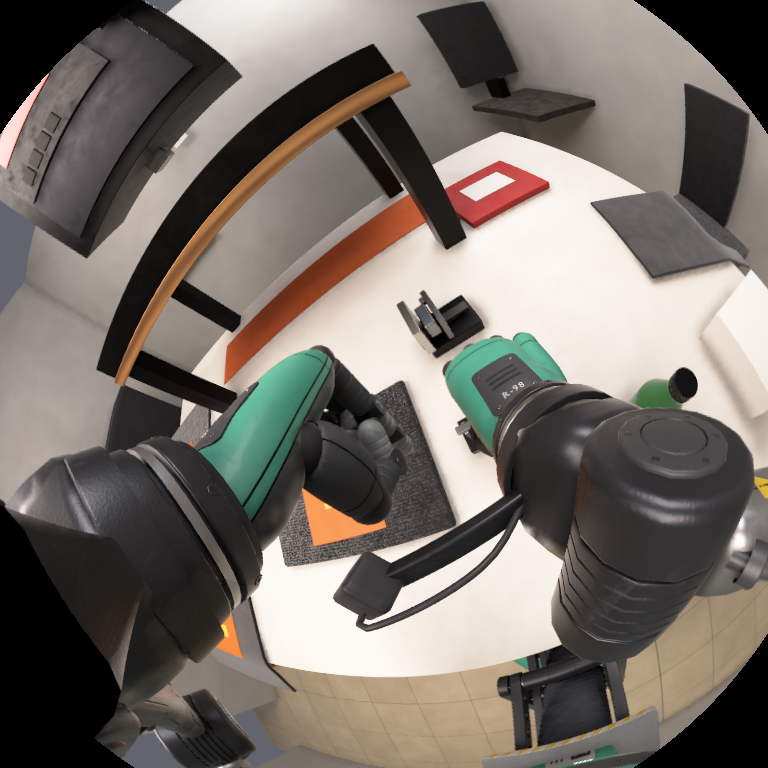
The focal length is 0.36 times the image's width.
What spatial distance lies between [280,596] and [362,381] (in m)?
0.630

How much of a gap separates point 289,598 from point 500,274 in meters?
0.962

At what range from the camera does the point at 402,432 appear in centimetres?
17.9

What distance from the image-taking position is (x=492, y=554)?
8.0 cm

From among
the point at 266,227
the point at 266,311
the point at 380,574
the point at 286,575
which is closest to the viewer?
the point at 380,574

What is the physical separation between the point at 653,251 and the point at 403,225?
2.436ft

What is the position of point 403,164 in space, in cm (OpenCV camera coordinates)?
(4.1, -46.5, 45.5)

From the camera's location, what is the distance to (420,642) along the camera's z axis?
363 millimetres

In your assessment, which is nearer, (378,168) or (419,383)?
(419,383)

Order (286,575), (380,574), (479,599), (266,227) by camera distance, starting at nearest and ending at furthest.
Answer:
1. (380,574)
2. (479,599)
3. (286,575)
4. (266,227)

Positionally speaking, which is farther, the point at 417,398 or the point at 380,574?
the point at 417,398

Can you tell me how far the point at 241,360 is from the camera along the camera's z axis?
103.3cm

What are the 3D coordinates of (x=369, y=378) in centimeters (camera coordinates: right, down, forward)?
(-3.4, -1.3, 65.4)

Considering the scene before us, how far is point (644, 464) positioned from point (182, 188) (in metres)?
2.095

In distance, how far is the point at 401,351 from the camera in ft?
2.079

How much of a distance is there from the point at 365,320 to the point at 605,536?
73.3cm

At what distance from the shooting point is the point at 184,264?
1.494ft

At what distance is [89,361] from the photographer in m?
1.290

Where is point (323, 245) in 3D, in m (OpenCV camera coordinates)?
(-0.255, -0.584, 1.046)

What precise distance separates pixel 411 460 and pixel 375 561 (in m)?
0.419

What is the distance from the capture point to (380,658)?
376 mm

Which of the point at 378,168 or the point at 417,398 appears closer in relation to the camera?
the point at 417,398

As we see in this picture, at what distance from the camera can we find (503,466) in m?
0.097
